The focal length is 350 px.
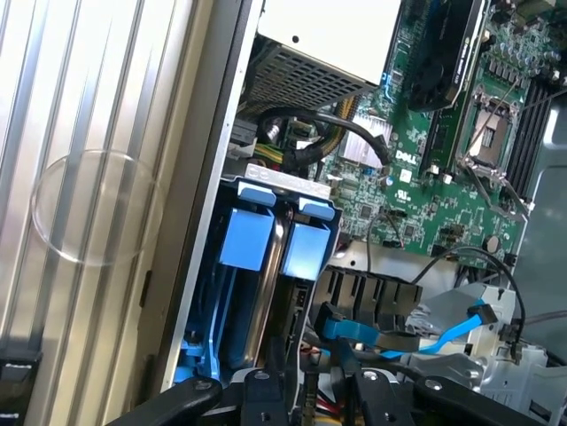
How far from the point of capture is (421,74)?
313 mm

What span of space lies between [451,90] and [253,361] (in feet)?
0.829

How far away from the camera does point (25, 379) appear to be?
0.255 m

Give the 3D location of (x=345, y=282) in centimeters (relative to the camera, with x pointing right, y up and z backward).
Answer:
(4.6, -4.9, -25.9)

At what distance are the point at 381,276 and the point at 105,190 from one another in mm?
241

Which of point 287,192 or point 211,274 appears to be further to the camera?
point 211,274

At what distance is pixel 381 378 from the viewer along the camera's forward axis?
97 millimetres

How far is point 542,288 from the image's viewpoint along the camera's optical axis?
0.390 m

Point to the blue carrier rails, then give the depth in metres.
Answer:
(246, 238), 0.162 metres

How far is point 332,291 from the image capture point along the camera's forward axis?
25.5 cm

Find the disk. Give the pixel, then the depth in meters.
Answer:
(264,306), 0.176 meters

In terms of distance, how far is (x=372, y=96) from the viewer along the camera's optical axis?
33.1cm

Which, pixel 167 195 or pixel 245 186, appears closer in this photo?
pixel 245 186

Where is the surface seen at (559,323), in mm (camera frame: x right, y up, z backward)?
(294, -113, -367)

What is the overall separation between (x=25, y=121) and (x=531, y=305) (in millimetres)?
529

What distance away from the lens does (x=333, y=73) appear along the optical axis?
0.531 ft

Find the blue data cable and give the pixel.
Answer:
[461,329]

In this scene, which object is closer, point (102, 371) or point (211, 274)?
point (211, 274)

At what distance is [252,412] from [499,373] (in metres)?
0.336

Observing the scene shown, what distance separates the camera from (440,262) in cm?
41.0
